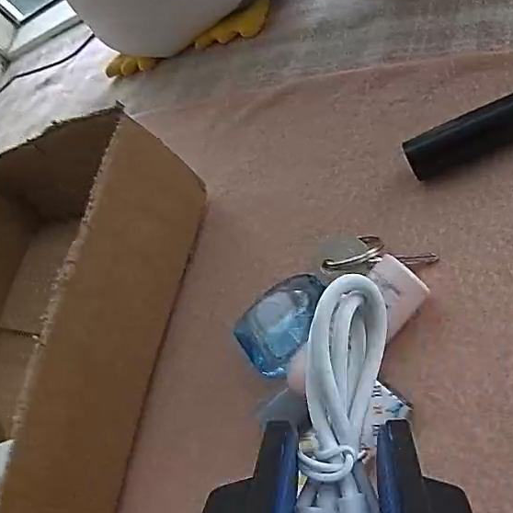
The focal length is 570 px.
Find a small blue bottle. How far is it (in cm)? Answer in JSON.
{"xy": [274, 326], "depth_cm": 20.3}
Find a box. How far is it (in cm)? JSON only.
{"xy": [34, 272], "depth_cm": 31.7}
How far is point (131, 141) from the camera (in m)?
0.220
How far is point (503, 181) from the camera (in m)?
0.201
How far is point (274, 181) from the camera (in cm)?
25.5
